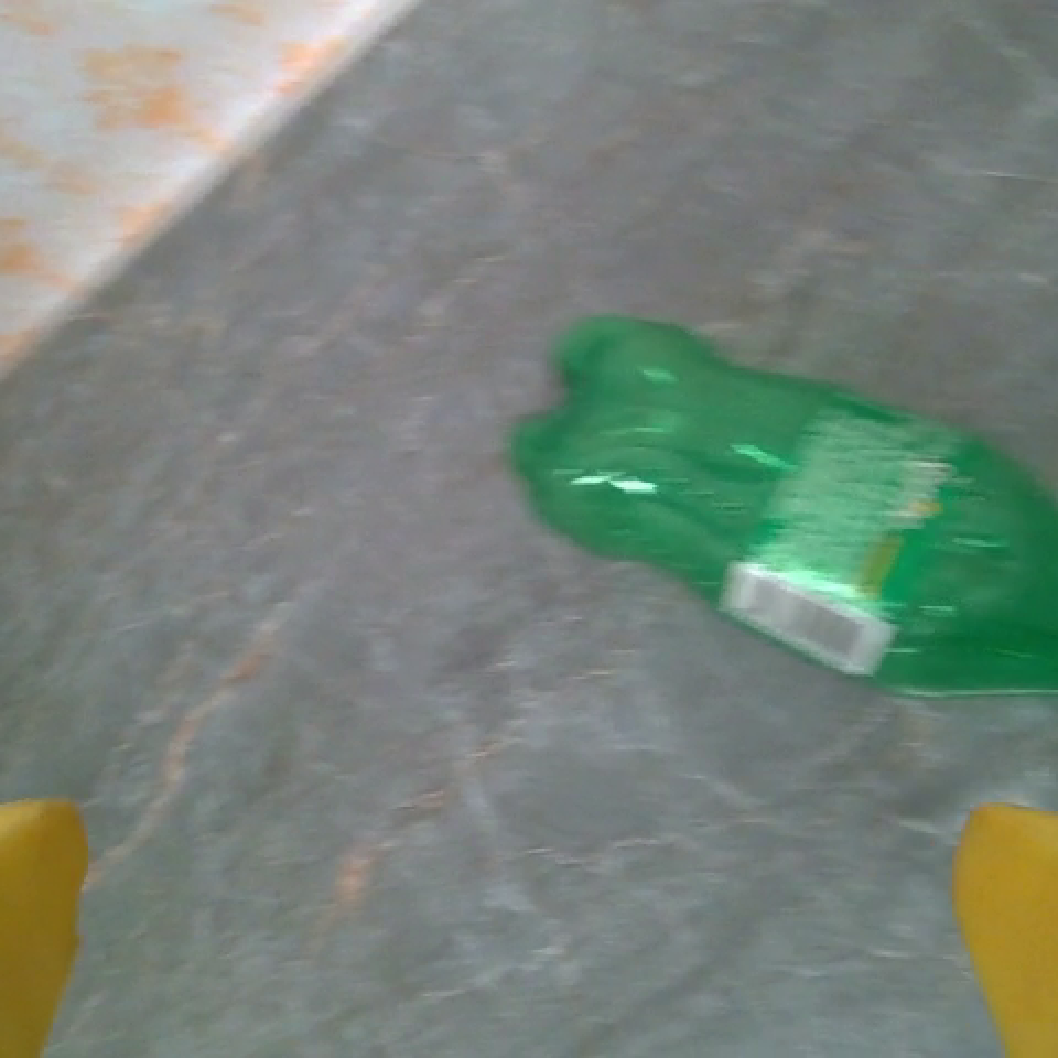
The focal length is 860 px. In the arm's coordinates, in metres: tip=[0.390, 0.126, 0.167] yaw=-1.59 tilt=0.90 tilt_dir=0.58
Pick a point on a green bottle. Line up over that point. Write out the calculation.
Green bottle: pixel (821, 530)
Going straight down, the gripper lands at: (875, 788)
Gap right in the picture: about 0.009 m, ignoring height (the point only appears left of the landing spot because of the viewpoint)
Gap up in the picture: about 0.052 m
Picture right, in the arm's axes = (cos(yaw), sin(yaw)) = (cos(-1.59), sin(-1.59)) = (-0.019, -1.000)
Picture up, in the arm's axes = (-sin(yaw), cos(yaw)) = (1.000, -0.019)
Move = gap right * picture right + gap up * picture up = 0.009 * (-0.019, -1.000) + 0.052 * (1.000, -0.019) = (0.052, -0.010) m
Target = tip + move = (0.390, 0.126) + (0.052, -0.010) = (0.442, 0.116) m
Distance to move = sqrt(0.052^2 + (-0.010)^2) = 0.053 m
Lined up to begin with (within 0.02 m)? 0.053 >= 0.02, so no
